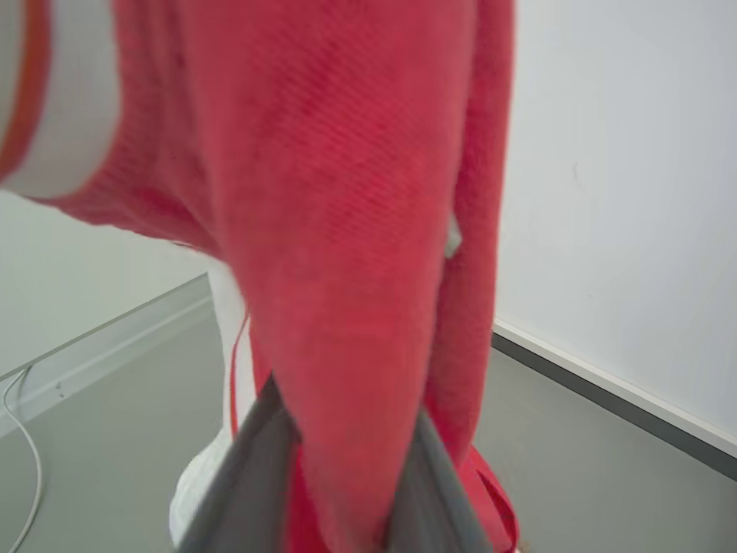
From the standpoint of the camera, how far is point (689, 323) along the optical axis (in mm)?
521

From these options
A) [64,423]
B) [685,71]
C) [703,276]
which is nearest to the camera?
[685,71]

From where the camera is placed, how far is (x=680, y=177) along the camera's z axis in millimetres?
464

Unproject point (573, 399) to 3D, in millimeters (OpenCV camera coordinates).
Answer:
(347, 210, 640)

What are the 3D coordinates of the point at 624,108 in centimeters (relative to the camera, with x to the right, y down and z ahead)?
(30.6, -20.1, 47.6)

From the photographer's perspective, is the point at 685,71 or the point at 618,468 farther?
the point at 618,468

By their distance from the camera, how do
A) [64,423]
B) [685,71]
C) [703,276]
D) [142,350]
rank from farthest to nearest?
[142,350] → [64,423] → [703,276] → [685,71]

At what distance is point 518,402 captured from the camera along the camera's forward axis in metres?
0.644

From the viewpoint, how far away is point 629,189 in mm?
508

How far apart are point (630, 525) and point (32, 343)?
0.923 meters

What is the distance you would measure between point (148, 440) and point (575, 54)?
2.617 ft

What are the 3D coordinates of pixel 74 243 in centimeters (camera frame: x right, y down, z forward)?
(-46.7, -5.4, 56.0)

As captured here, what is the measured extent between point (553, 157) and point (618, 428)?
0.431m

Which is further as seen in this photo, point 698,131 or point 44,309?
point 44,309

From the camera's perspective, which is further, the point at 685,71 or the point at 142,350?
the point at 142,350

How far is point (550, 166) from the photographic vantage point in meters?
0.566

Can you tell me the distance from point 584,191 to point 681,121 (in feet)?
0.428

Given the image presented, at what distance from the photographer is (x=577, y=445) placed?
1.882 ft

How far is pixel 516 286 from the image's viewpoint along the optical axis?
0.700 meters

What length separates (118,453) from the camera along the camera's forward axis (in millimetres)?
524

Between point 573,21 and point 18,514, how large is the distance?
0.964 m

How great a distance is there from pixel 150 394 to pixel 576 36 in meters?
0.821

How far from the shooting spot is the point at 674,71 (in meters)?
0.429
